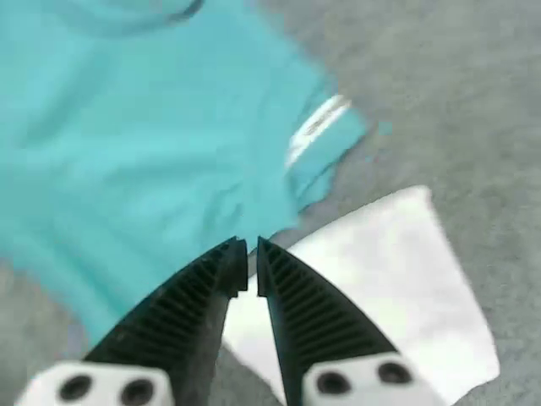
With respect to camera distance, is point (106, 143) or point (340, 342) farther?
point (106, 143)

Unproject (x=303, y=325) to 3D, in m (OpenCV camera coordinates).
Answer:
(0.006, 0.030, 0.095)

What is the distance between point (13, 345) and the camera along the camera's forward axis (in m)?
0.232

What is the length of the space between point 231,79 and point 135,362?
16.0 cm

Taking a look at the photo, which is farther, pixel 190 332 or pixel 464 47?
pixel 464 47

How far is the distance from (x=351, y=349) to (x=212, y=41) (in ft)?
0.561

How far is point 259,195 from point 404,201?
0.089 m

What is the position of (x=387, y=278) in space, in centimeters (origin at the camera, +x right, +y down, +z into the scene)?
(7.1, 4.8, 24.6)

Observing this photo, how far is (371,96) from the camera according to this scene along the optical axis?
219 millimetres

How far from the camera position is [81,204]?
8.39 inches

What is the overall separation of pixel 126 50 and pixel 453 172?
200 millimetres

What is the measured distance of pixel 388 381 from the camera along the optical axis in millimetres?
76

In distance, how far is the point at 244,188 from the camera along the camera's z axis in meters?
0.222

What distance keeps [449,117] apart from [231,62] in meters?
0.132

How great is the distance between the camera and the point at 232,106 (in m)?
0.210

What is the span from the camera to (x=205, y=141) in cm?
21.3

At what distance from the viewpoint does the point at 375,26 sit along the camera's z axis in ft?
0.686

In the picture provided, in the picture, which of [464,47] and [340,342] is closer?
[340,342]

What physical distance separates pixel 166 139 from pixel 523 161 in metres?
0.220

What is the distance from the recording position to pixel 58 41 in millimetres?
190

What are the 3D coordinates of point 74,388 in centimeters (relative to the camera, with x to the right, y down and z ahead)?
(-3.8, 3.5, 7.2)
